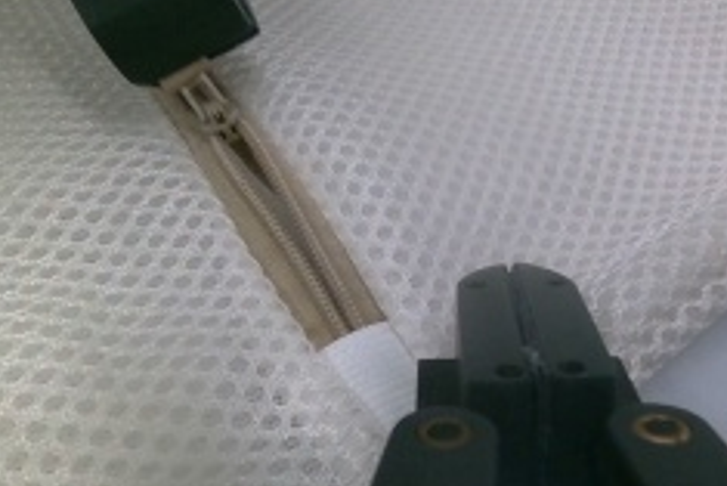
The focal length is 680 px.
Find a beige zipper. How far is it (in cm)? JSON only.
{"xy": [286, 230], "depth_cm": 10.9}
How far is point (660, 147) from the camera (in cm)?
14.1
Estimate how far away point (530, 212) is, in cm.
12.5
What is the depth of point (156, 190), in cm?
11.5
